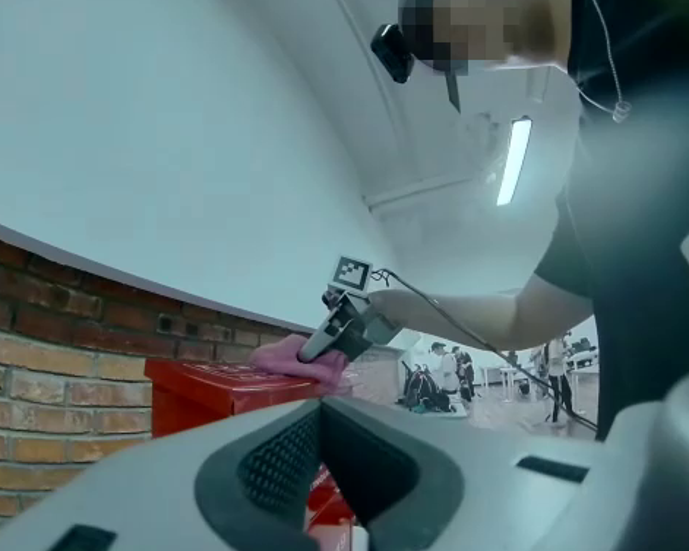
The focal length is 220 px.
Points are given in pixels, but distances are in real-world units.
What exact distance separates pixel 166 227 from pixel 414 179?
2404mm

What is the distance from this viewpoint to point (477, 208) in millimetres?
2709

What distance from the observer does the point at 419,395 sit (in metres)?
2.069

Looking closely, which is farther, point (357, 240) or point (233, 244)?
point (357, 240)

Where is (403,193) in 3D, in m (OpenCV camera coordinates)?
(0.597, -0.828, 2.161)

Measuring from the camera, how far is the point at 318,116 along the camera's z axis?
4.598ft

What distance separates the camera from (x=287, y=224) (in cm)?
79.8

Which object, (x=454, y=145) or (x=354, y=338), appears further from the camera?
(x=454, y=145)

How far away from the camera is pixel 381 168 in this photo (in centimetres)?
212.8

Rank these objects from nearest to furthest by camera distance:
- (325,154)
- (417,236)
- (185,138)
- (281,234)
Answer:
(185,138) < (281,234) < (325,154) < (417,236)

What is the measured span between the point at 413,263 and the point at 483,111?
2437 millimetres

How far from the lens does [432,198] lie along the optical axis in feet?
7.288

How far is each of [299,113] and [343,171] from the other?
0.622 m

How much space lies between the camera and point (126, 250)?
0.277m

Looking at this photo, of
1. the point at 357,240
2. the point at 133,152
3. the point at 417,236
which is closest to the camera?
the point at 133,152

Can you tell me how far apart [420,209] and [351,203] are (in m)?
1.467

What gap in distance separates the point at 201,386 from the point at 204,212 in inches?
17.18

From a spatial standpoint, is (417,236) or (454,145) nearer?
(454,145)

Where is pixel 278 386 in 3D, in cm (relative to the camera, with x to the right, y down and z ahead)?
(-7.0, 12.1, 21.5)

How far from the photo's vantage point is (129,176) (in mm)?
288

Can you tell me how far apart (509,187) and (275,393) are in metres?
2.805

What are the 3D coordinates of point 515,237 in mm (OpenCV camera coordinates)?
(2678, -614, 3035)

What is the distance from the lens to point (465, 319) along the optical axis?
34.2 centimetres
